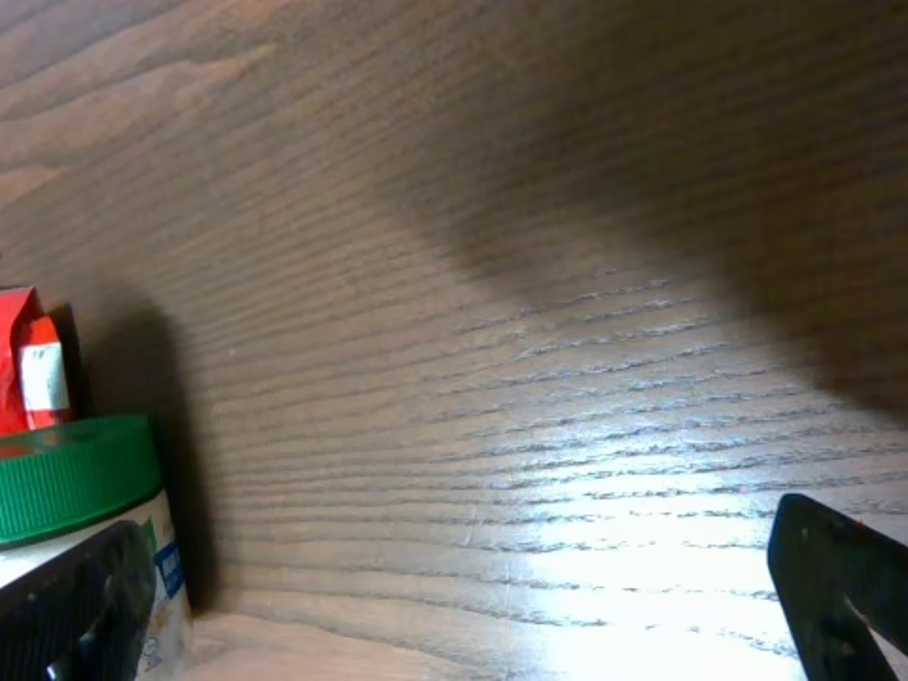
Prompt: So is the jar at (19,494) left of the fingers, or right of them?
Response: Left

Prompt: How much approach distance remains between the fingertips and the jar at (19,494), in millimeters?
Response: 62 mm

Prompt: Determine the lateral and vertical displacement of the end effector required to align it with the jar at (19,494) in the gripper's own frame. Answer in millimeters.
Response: Left: 117 mm and down: 38 mm

